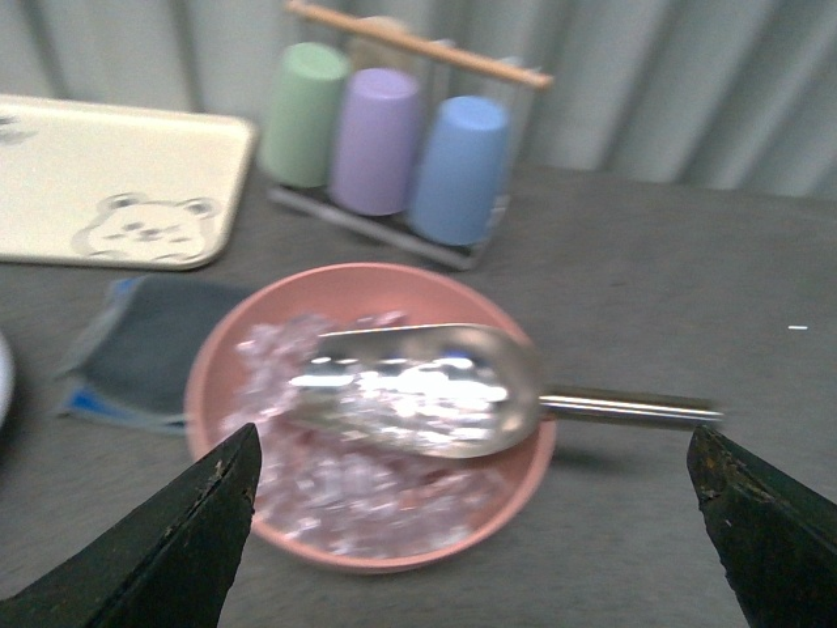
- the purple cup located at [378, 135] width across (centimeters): 6.9
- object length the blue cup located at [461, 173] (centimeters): 12.5
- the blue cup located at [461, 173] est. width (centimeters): 7.3
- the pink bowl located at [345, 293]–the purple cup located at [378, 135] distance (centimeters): 15.0
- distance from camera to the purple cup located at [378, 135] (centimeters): 42.5
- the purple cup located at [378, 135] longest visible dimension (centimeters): 12.3
